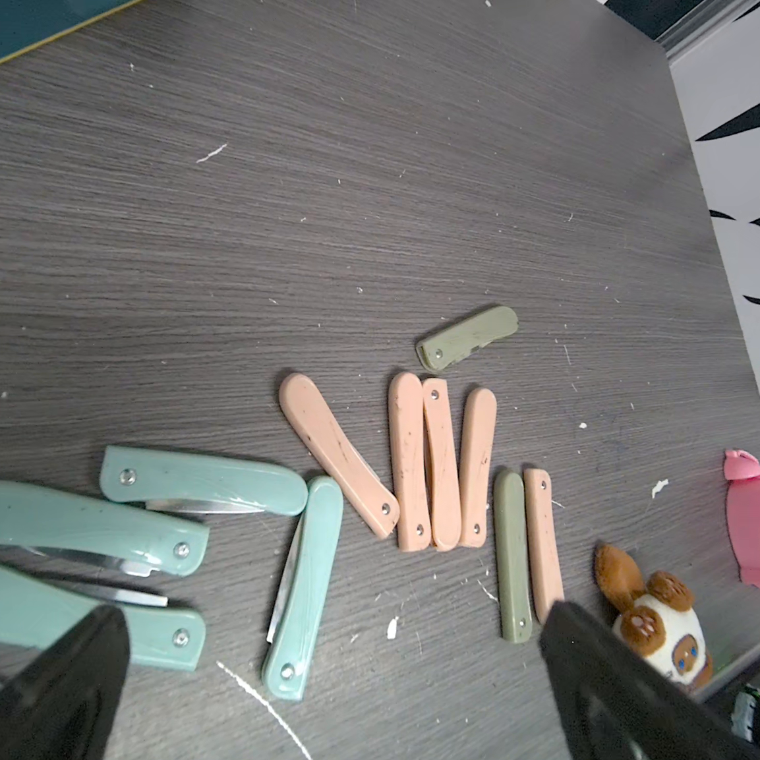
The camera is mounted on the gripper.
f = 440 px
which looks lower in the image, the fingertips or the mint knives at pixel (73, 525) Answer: the fingertips
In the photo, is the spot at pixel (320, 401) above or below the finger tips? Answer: above
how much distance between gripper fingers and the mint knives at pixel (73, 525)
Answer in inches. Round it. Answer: 5 in
